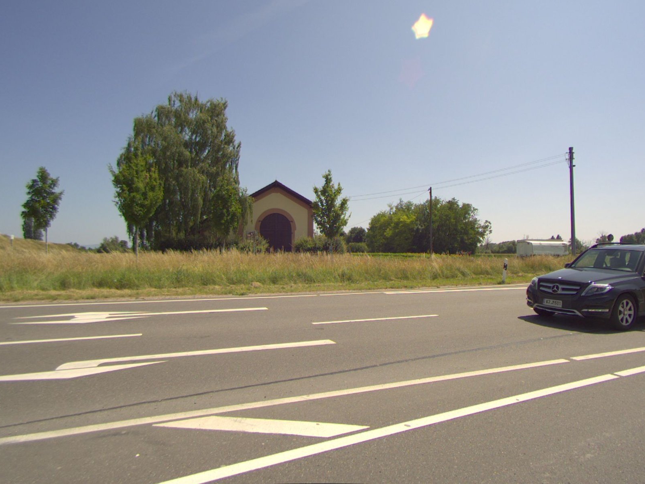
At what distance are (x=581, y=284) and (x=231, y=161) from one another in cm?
3613

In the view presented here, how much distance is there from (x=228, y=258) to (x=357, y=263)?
18.3 ft

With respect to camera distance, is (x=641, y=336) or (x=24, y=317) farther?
(x=24, y=317)

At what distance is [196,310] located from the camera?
8557 millimetres

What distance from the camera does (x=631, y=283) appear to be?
26.0 feet

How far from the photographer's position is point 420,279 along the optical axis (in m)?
15.8

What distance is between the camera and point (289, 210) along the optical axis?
1782 inches

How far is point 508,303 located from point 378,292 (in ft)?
11.8

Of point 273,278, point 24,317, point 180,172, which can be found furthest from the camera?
point 180,172

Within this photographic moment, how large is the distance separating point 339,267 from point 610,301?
10.6 meters

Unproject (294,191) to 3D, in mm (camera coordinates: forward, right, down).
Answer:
(44451, -3129, -5403)

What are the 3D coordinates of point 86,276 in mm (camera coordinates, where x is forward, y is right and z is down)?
(13237, -7867, 1091)

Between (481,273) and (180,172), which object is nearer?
(481,273)

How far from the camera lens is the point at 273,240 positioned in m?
44.8

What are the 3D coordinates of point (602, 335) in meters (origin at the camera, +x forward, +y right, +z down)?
(6.74, 4.77, 1.53)

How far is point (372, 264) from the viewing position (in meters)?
17.7

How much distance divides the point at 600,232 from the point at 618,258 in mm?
31313

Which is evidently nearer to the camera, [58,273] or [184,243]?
[58,273]

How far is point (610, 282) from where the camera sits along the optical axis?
7.75 meters

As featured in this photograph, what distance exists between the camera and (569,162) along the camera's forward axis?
1389 inches

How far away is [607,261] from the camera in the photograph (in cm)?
989

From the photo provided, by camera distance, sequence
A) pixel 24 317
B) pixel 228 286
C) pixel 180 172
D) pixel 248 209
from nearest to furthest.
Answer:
pixel 24 317 < pixel 228 286 < pixel 180 172 < pixel 248 209

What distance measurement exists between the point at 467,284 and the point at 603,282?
22.9ft
